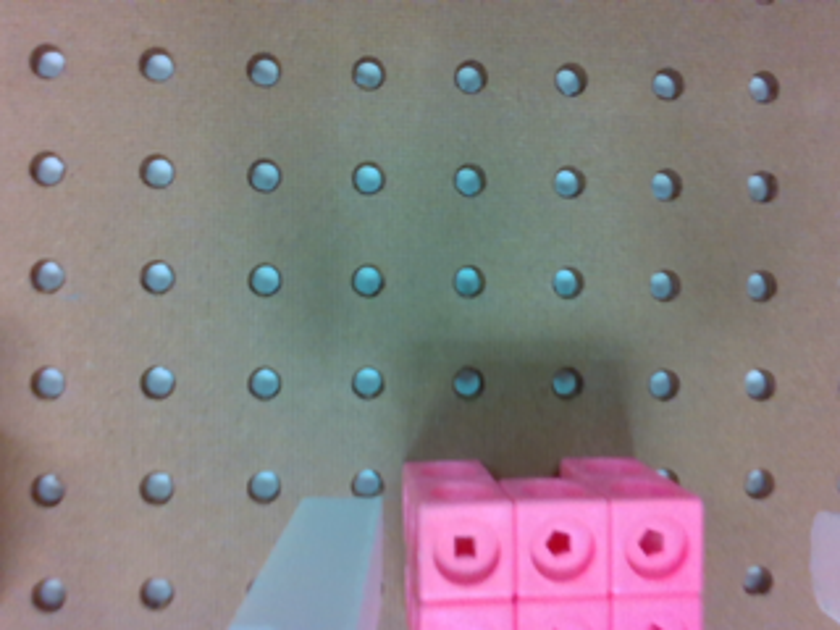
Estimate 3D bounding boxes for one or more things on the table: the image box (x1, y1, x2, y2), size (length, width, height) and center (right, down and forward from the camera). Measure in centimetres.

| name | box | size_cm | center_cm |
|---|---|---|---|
| pink plastic cube block | [501, 478, 609, 598] | [2.0, 1.9, 4.1] | [2.7, 4.7, 18.5] |
| pink plastic cube block | [407, 478, 514, 604] | [2.1, 2.1, 4.1] | [0.7, 4.7, 18.3] |

